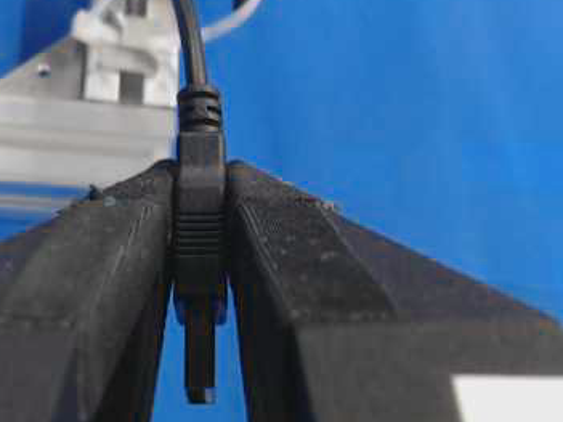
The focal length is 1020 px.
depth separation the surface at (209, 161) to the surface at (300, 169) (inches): 7
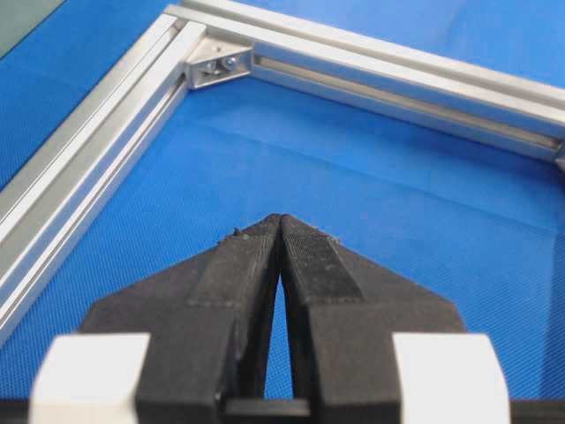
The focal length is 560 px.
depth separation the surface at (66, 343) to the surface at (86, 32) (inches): 11
